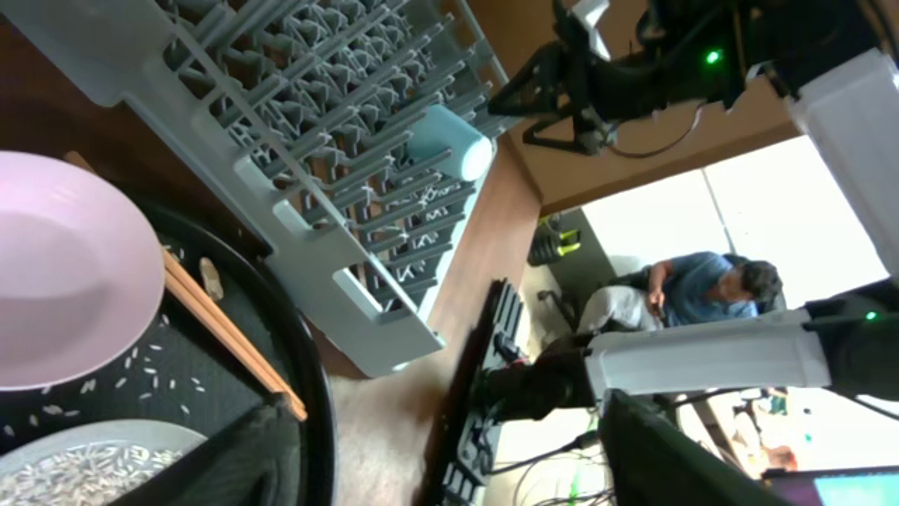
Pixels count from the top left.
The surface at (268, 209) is 2.2 inches above the work surface.
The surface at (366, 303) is 2.5 inches above the work surface.
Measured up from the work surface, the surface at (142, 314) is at 1.5 inches.
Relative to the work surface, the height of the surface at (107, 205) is 1.6 inches.
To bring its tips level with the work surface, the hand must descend 10.9 inches.
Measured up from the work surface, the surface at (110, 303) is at 0.7 inches.
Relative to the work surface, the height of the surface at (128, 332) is 1.4 inches.
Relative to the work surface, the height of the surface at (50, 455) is 0.7 inches.
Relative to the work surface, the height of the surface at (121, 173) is 0.0 inches.
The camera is 13.3 inches above the work surface.
